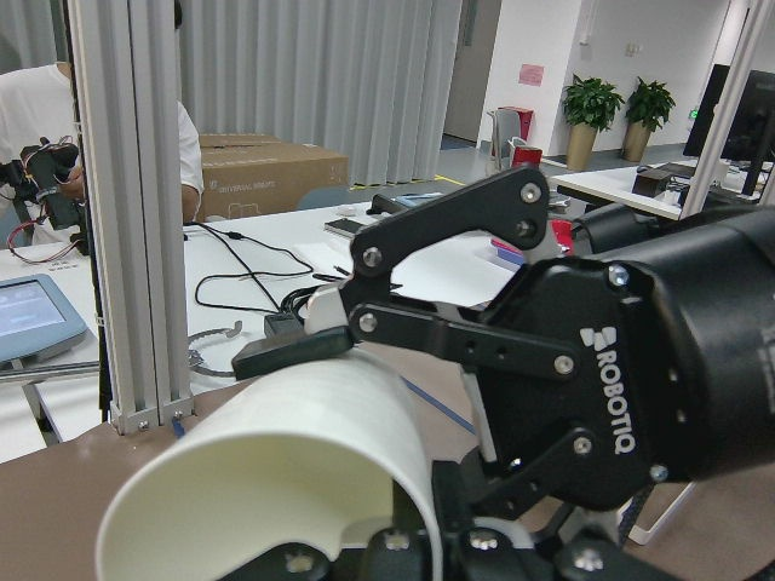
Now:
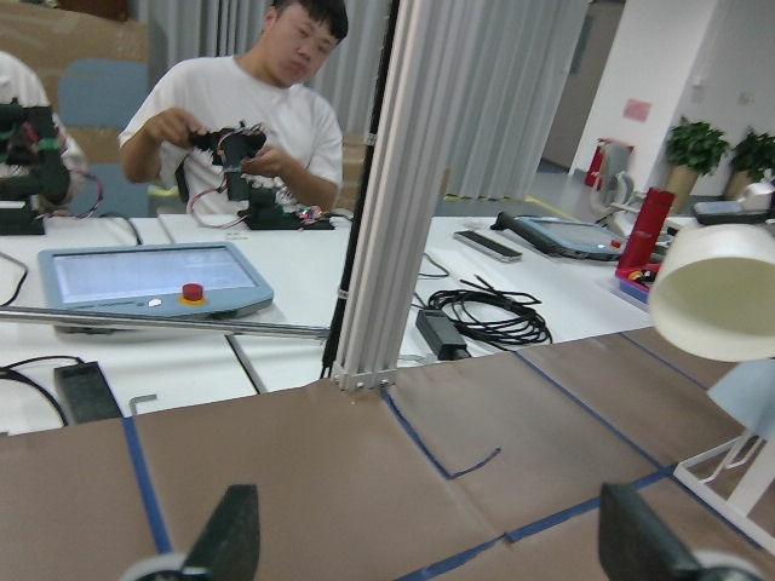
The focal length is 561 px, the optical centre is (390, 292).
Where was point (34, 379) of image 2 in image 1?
out of view
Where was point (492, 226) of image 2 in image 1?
[368, 211]
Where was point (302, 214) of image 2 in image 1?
hidden
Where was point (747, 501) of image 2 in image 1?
hidden
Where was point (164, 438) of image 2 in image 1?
out of view
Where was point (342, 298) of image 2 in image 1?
[101, 326]
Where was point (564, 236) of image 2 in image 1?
hidden
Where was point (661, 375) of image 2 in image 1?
hidden
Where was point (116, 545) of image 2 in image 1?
out of view
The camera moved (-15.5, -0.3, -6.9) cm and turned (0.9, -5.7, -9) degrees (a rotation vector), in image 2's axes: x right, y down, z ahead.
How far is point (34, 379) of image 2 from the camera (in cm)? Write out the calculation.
In image 1: out of view, so can't triangulate
Depth ~ 60.9 cm
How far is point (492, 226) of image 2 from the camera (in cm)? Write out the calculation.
In image 1: (368, 211)
Lens distortion: small
Corrected for the turn = (368, 211) rotated by (-0.9, 5.7, 9) degrees = (436, 222)
Disparity in x = 436 - 492 = -56 px
Pixels from centre = 436 - 390 = 46 px
Depth = (focal length * move right - pixels from centre * move ahead) / disparity = (561 * (-15.5) - 46 * (-6.9)) / (-56) = (-8695.5 - (-317.4)) / (-56) = -8378.1 / (-56) = 149.6 cm
